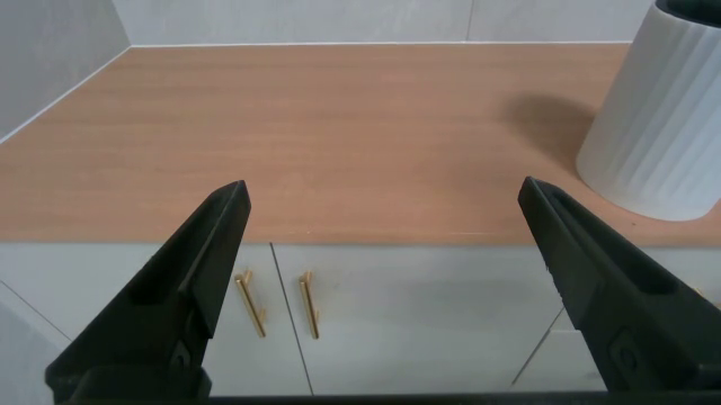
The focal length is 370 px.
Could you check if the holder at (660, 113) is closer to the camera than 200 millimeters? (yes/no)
no
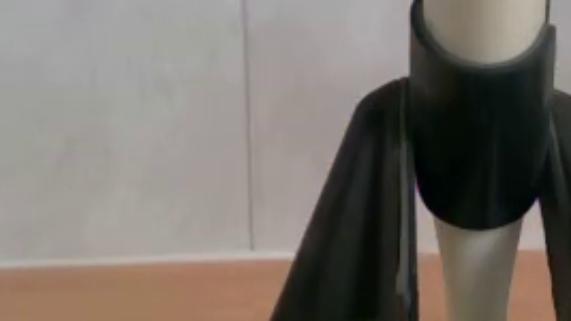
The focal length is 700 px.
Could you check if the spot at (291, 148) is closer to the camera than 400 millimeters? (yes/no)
no
